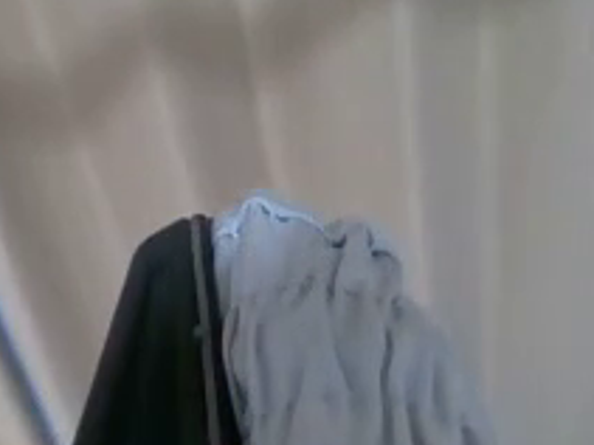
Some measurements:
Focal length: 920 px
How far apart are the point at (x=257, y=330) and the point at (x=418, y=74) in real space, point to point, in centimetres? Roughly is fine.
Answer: That's roughly 69 cm.
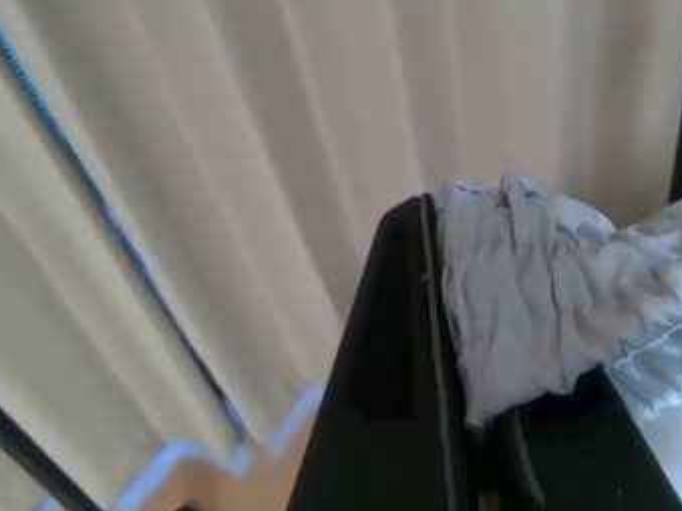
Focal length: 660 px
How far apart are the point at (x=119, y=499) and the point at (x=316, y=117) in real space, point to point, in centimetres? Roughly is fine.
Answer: That's roughly 76 cm.
